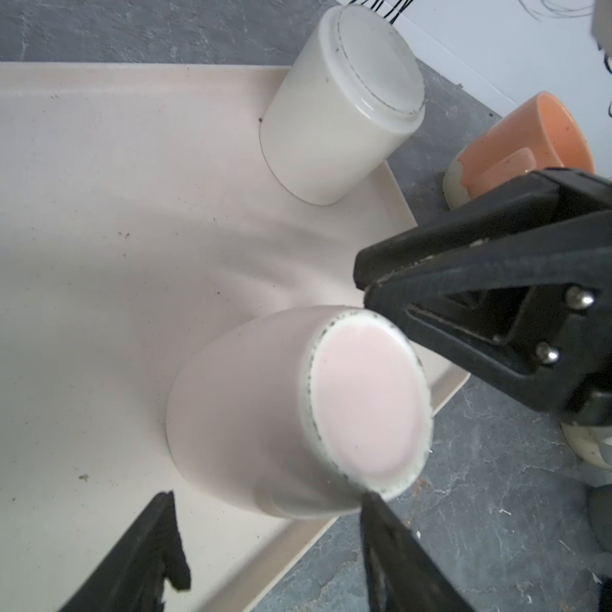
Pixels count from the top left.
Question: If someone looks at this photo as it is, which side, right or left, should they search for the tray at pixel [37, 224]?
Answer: left

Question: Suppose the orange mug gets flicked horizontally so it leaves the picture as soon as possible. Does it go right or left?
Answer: right

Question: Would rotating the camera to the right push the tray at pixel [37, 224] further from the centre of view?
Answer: yes

